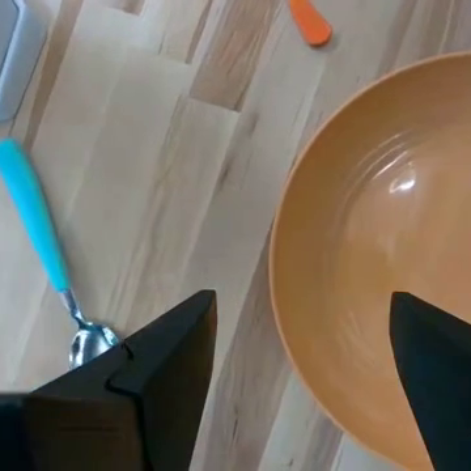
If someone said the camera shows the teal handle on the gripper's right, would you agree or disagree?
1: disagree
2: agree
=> 1
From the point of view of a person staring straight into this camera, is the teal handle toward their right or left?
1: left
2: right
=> 2
